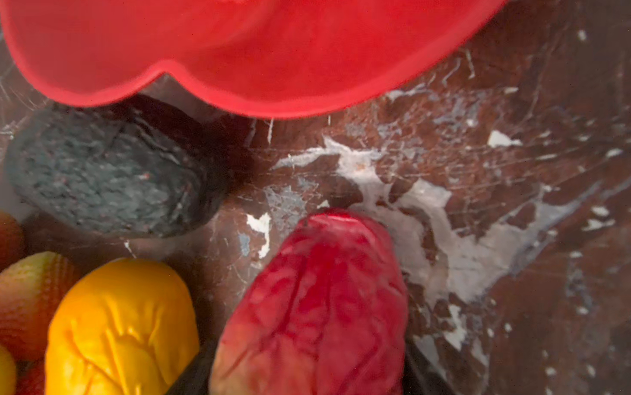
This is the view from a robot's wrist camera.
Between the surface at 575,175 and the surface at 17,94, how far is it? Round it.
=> 0.27 m
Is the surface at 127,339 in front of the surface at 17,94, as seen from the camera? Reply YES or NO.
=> YES
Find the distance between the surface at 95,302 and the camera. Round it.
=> 0.09 m
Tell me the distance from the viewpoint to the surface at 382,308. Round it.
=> 0.07 m
